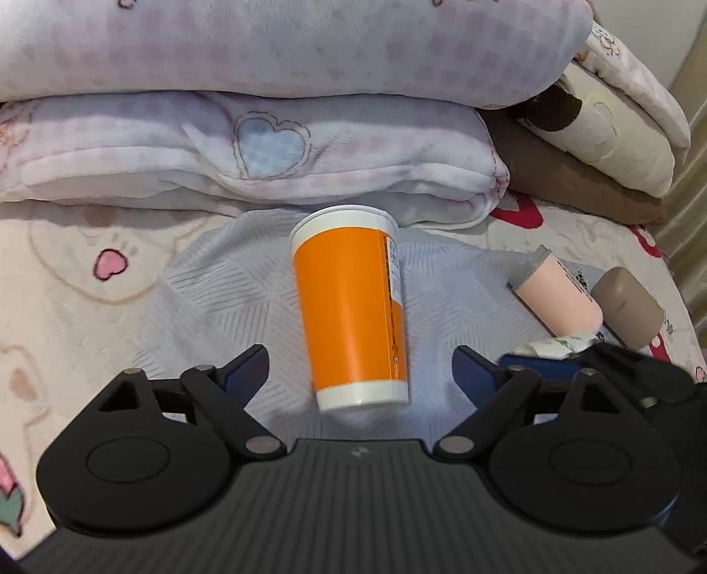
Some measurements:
How much farther than pixel (419, 39) is pixel (539, 226) from the camera?
[a] 273 millimetres
[b] 527 millimetres
Answer: [a]
Based on this photo, what's the distance between pixel (419, 39) and pixel (409, 294)?
[a] 71 millimetres
[b] 218 millimetres
[c] 124 millimetres
Answer: [b]
what is distance of pixel (409, 294) to the camera
[a] 186 millimetres
[b] 300 millimetres
Answer: [b]
How far is pixel (171, 194) located from pixel (338, 185)?
[a] 331 millimetres
[b] 671 millimetres
[c] 163 millimetres
Answer: [c]
i need the depth for pixel (338, 185)
[a] 1321 millimetres
[b] 290 millimetres
[c] 619 millimetres
Answer: [b]
Looking at this photo, what's the depth of pixel (171, 194)?
[a] 449 millimetres
[b] 275 millimetres
Answer: [b]
